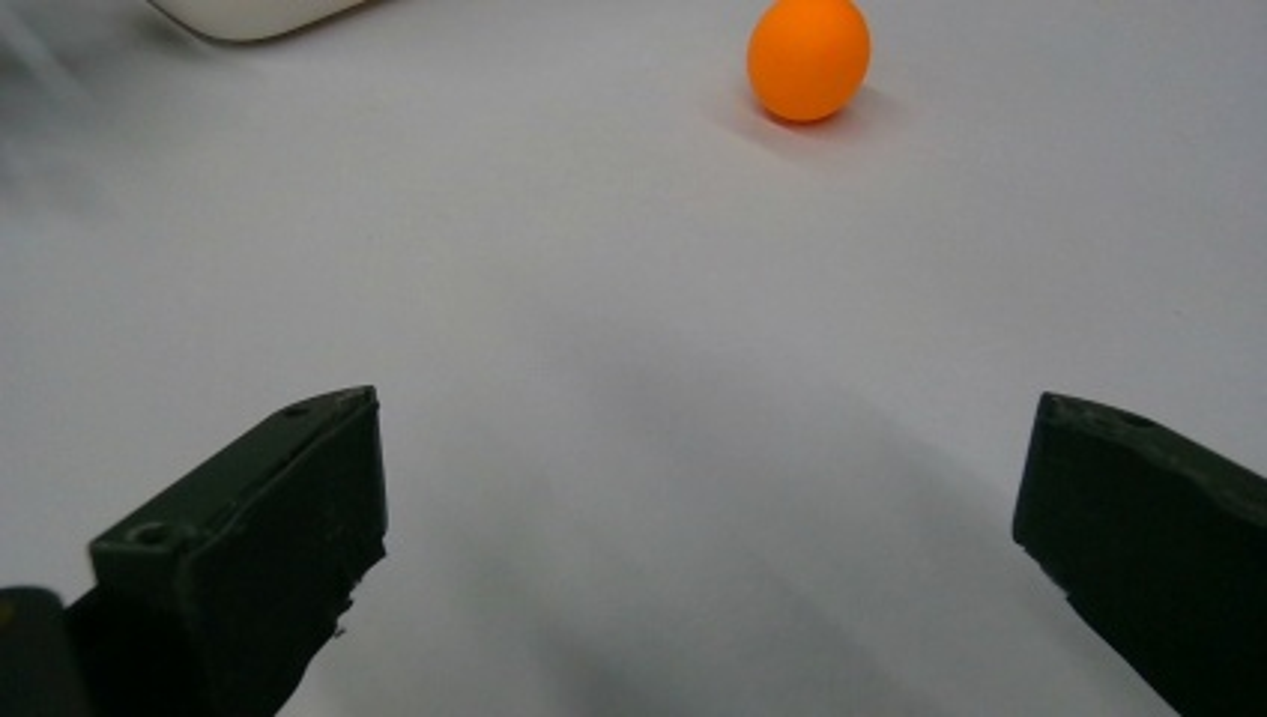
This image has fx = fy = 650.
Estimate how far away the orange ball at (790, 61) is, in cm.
20.6
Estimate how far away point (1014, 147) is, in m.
0.21
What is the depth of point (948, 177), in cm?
20.4
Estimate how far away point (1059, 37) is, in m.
0.25
